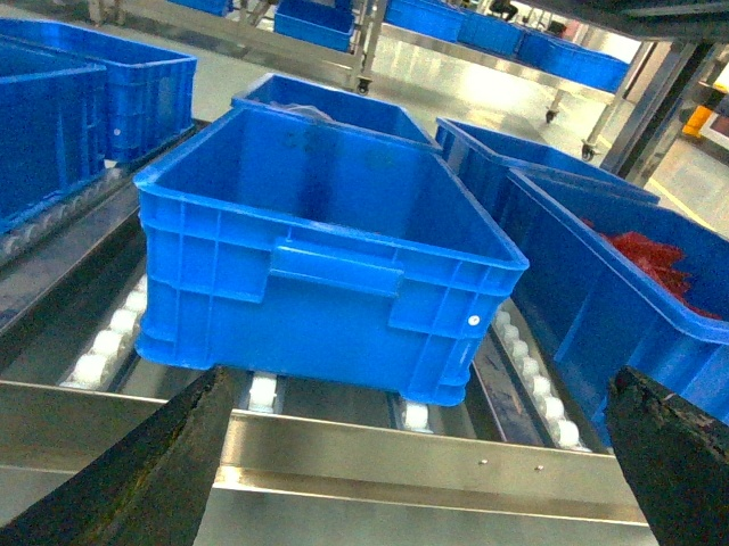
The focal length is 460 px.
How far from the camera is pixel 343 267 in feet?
1.135

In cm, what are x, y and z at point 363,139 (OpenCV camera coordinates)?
(-1.4, -22.8, 72.8)

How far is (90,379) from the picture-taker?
0.375 meters

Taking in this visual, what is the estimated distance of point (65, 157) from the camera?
0.621m

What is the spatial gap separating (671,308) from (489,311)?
16.3cm

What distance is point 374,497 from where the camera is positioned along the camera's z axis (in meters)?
0.413

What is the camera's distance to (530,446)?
405 mm

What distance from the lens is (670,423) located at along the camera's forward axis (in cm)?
8.1

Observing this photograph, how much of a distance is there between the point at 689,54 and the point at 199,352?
1074 mm

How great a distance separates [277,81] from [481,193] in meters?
0.544

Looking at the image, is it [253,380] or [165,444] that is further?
[253,380]

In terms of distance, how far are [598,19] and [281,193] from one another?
34.42 inches

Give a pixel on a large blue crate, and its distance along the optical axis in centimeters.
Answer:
[325,243], 34.8 centimeters

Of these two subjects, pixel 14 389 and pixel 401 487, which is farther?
pixel 401 487

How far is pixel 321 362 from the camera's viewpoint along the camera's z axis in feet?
1.356

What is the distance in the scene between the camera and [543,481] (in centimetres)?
43.0

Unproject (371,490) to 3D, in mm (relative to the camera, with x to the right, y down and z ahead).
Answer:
(-1, 190, 410)

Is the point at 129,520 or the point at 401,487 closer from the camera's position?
the point at 129,520
